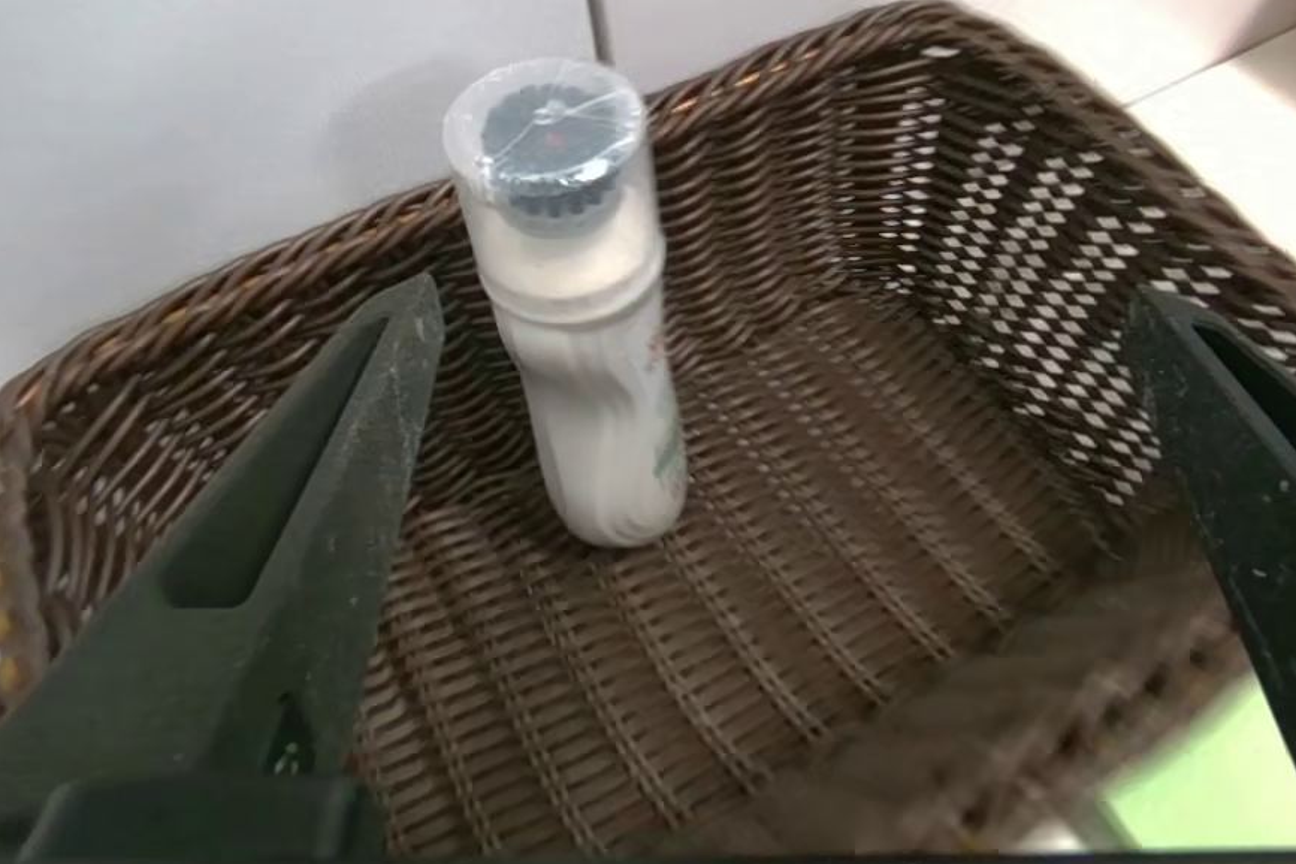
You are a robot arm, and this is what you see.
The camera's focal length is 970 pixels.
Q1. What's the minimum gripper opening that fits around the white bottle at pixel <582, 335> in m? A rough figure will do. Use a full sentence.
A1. From the image, the width of the white bottle at pixel <582, 335> is estimated at 0.04m.

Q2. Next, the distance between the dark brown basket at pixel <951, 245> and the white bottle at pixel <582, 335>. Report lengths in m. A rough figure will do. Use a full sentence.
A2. From the dark brown basket at pixel <951, 245> to the white bottle at pixel <582, 335> it is 0.16m.

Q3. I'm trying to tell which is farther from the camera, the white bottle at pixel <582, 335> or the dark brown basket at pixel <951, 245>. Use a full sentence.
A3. Of the white bottle at pixel <582, 335> and the dark brown basket at pixel <951, 245>, the one farther from the camera is the dark brown basket.

